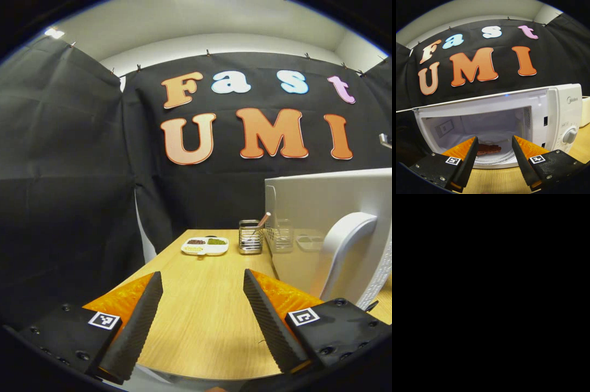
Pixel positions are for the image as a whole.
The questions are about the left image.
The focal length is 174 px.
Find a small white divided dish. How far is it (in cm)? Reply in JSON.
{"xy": [205, 245], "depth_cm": 58.7}
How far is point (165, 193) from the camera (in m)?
1.017
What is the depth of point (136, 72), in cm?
94.5
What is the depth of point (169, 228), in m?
1.101
